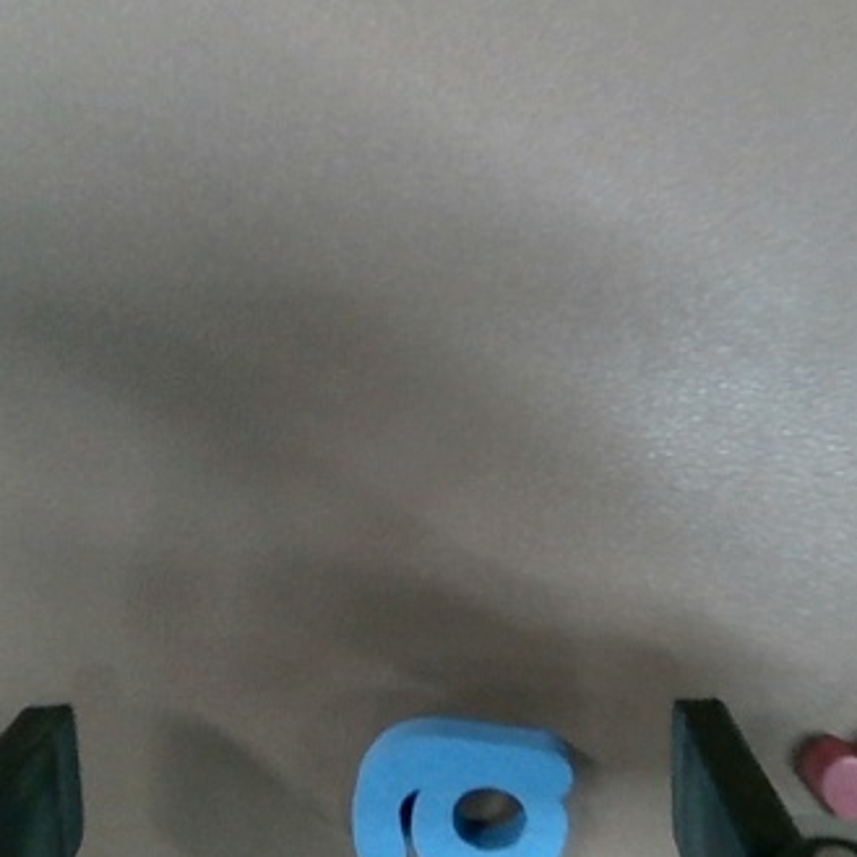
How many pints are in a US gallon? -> Eight pints
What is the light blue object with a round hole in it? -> A foam letter "a"
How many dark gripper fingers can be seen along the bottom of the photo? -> There are two dark gripper fingers.
The blue letter @ <464, 806> sits on which side of the fingers, left or right? Tell me briefly. -> Right, I think.
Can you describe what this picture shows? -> A gripper's two dark fingers are on either side of a blue foam letter on a plain grayish-brown surface, with a small reddish-pink object at the right edge.
